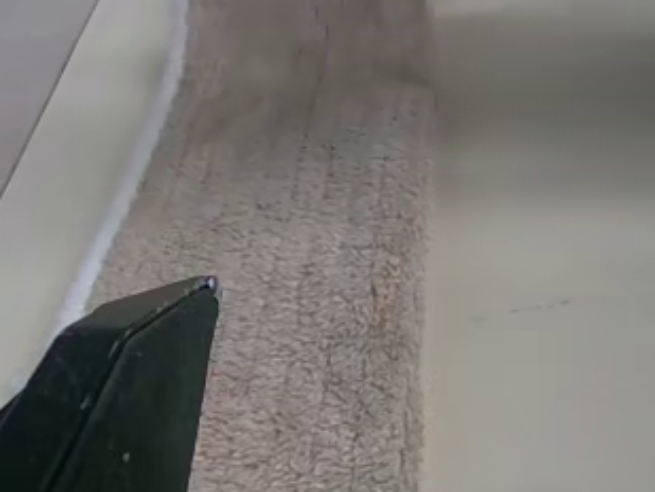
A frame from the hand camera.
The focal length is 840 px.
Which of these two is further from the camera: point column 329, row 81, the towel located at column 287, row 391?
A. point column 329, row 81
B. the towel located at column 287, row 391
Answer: A
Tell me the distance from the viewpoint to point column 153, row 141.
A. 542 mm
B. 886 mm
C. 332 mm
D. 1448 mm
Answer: C
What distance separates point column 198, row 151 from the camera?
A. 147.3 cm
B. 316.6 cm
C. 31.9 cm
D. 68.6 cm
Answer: C
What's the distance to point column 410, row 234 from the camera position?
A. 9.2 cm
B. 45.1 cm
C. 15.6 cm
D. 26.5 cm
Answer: D
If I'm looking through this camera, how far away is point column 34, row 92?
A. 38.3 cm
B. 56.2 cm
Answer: A
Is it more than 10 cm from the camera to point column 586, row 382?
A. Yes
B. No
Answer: A
